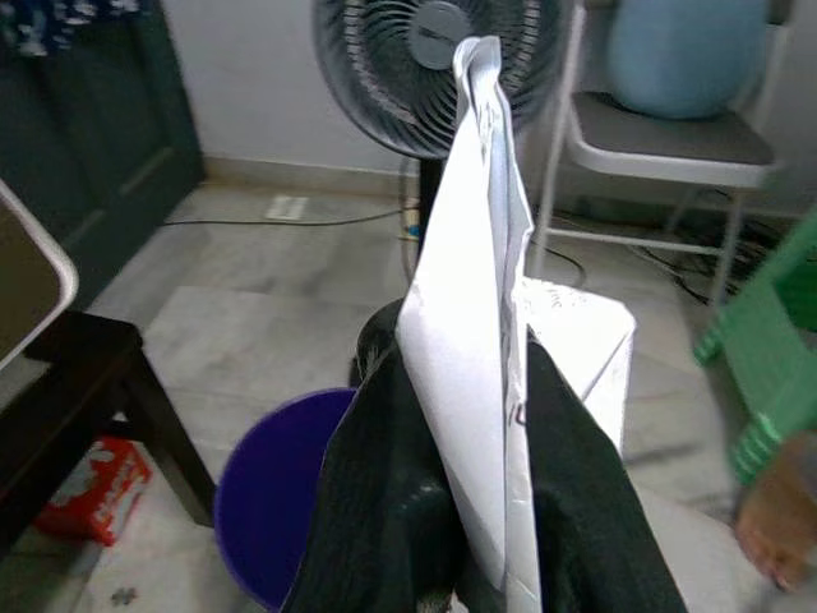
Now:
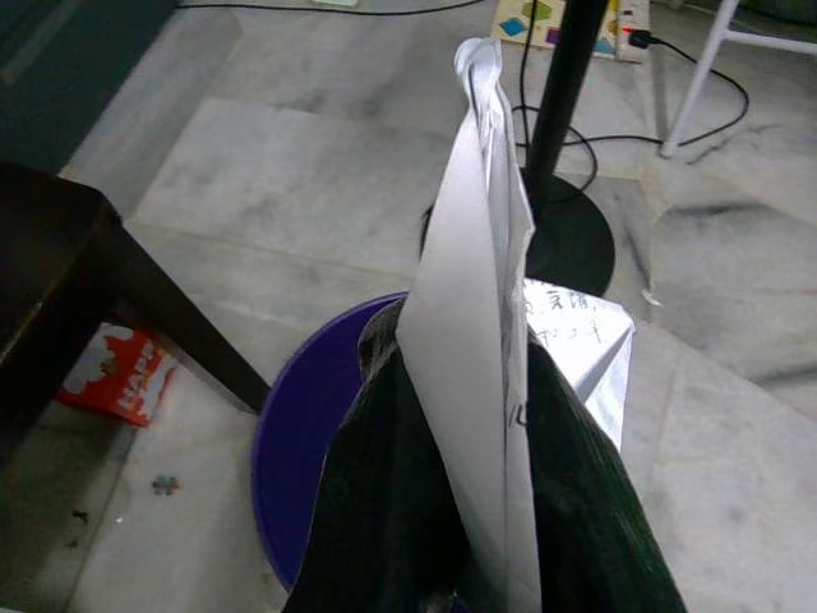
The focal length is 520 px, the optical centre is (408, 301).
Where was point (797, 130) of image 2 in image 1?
[617, 291]
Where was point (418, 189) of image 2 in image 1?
[345, 345]
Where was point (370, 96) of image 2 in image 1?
[309, 280]
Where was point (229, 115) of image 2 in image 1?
[198, 297]
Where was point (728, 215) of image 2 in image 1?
hidden
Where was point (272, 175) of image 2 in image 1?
[231, 339]
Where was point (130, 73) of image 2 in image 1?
[122, 271]
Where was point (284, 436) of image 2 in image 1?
[236, 491]
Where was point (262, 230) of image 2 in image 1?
[221, 380]
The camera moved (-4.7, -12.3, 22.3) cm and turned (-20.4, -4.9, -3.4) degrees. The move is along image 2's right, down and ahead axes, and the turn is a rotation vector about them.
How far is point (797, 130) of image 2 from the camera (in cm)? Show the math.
Match in image 1: (617, 291)
Lens distortion: small
With the camera's turn undone = (617, 291) rotated by (20.4, 4.9, 3.4) degrees = (695, 107)
Parallax in x = 695 - 797 = -102 px
Pixels from centre = 695 - 408 = 287 px
Depth = (focal length * move right - pixels from centre * move ahead) / parallax = (520 * (-4.7) - 287 * 22.3) / (-102) = (-2444 - 6400.1) / (-102) = -8844.1 / (-102) = 86.7 cm
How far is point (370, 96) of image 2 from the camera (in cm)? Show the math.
Match in image 1: (309, 280)
Lens distortion: small
With the camera's turn undone = (309, 280) rotated by (20.4, 4.9, 3.4) degrees = (356, 80)
Parallax in y = 80 - 96 = -16 px
Pixels from centre = 80 - 301 = -221 px
Depth = (focal length * move down - pixels from centre * move ahead) / parallax = (520 * (-12.3) - (-221) * 22.3) / (-16) = (-6396 - (-4928.3)) / (-16) = -1467.7 / (-16) = 91.7 cm
